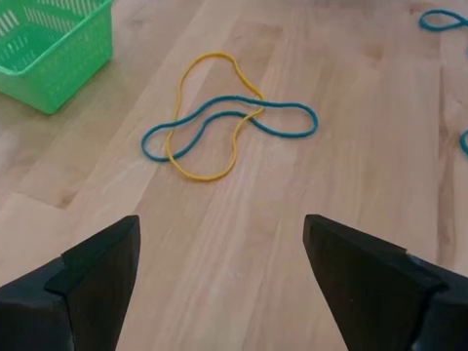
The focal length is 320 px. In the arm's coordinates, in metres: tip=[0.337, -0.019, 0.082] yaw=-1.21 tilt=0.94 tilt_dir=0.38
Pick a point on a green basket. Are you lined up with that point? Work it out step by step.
Green basket: at (29, 45)
Going straight down, the gripper lands at: (214, 297)
Offset right in the picture ~ -0.183 m
Offset up in the picture ~ 0.253 m
Picture right, in the arm's axes = (cos(yaw), sin(yaw)) = (cos(-1.21), sin(-1.21)) = (0.353, -0.936)
Picture up, in the arm's axes = (-sin(yaw), cos(yaw)) = (0.936, 0.353)
Move = offset right * picture right + offset up * picture up = -0.183 * (0.353, -0.936) + 0.253 * (0.936, 0.353) = (0.172, 0.261) m
Target = tip + move = (0.337, -0.019) + (0.172, 0.261) = (0.509, 0.242) m
Length of the move = sqrt(0.172**2 + 0.261**2) = 0.313 m
Lined up (within 0.02 m)? 0.313 >= 0.02, so no
